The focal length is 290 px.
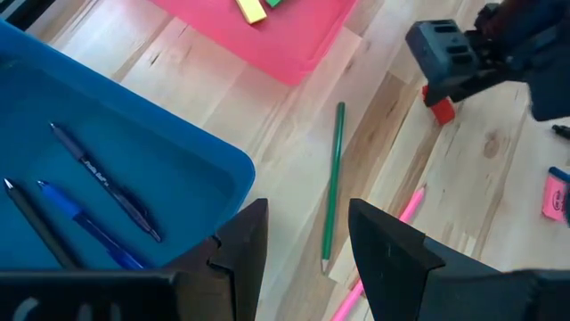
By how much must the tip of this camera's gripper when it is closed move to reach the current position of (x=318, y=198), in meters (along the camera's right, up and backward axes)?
(0.021, -0.016, -0.181)

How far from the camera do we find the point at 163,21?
29.3cm

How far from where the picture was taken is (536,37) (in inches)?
8.02

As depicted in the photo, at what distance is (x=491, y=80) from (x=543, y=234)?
22.7cm

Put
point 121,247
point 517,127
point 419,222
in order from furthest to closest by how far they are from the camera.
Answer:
point 517,127 → point 419,222 → point 121,247

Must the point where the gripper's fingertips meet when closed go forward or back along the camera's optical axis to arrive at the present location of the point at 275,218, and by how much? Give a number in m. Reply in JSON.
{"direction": "forward", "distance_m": 0.170}

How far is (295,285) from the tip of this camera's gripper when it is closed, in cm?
18.8

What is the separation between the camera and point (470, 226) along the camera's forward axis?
0.32 meters

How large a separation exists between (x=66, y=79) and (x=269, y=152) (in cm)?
19.6

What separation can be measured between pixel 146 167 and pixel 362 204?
226mm

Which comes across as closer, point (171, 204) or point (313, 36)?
point (171, 204)

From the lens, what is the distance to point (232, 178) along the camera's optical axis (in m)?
0.28

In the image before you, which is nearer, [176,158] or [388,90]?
[176,158]

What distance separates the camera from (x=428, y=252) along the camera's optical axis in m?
0.07

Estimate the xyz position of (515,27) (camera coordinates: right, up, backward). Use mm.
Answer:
(169, 100, -211)

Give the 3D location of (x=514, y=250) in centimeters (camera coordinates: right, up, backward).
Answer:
(25.6, -9.8, -32.1)

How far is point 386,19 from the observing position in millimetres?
345

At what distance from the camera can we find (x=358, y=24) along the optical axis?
0.34 m

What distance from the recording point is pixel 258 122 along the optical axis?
0.29 metres

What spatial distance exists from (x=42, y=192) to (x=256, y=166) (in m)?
0.19

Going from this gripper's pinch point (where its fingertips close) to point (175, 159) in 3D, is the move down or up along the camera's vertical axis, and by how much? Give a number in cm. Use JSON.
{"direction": "up", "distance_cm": 2.3}

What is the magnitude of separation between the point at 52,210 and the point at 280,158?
20.5 centimetres

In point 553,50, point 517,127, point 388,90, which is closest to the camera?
point 553,50

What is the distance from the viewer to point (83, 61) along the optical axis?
0.27 meters

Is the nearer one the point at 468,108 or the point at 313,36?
the point at 313,36

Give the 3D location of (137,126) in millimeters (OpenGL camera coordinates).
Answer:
(-140, 35, -269)

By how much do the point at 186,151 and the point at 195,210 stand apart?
0.06 metres
